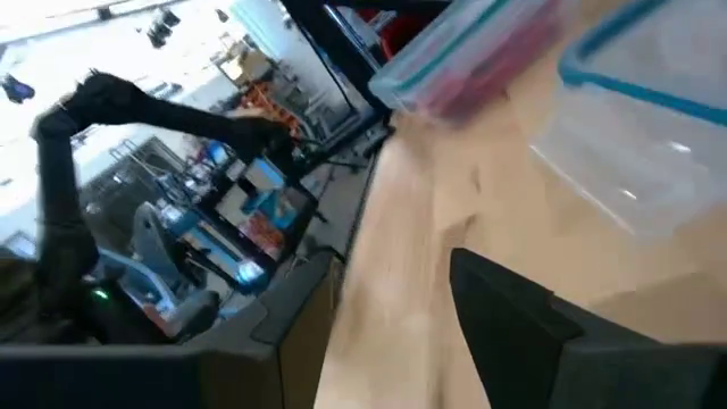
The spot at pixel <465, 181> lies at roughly 0.307 meters from the camera.
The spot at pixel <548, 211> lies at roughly 0.213 meters from the camera.
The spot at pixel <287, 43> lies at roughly 4.068 meters from the camera.
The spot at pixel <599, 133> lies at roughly 0.234 meters from the camera.
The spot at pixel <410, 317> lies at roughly 0.230 meters from the camera.
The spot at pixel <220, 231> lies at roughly 2.117 meters from the camera.
